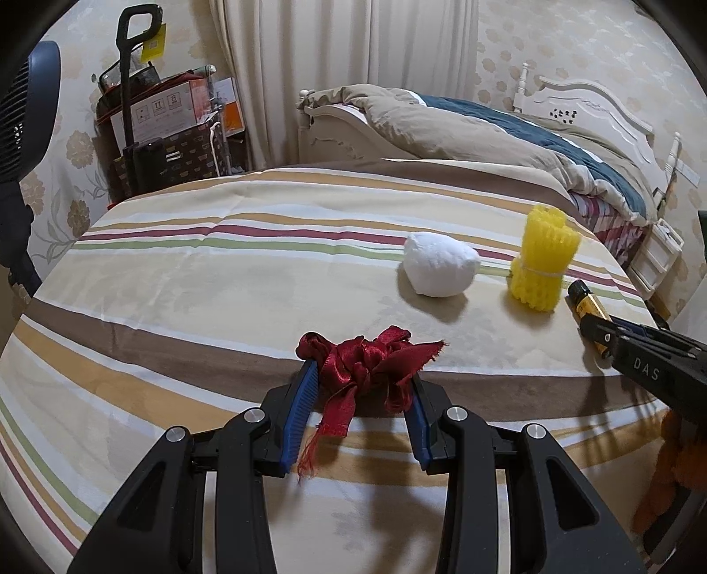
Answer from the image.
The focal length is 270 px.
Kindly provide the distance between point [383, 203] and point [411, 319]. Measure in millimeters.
It's about 149 millimeters.
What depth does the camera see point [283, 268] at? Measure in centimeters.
Close to 19.7 centimeters.
